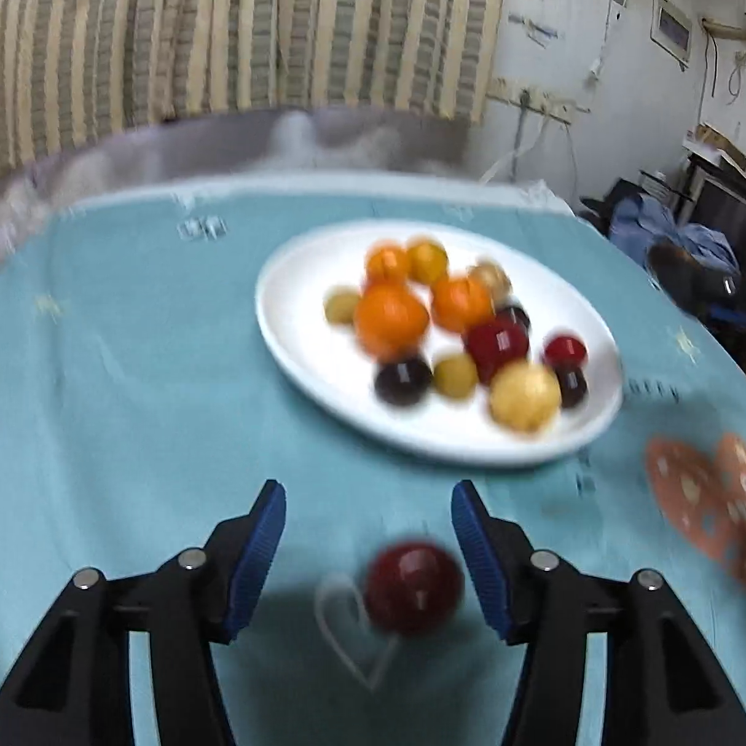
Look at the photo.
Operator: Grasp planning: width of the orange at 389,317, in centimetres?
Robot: 4.1 cm
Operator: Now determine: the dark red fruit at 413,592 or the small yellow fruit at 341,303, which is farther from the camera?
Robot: the small yellow fruit
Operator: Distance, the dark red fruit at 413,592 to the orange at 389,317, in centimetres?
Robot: 14.3 cm
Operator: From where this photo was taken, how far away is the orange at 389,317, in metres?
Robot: 0.207 m
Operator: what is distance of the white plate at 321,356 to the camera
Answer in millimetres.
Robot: 230 mm
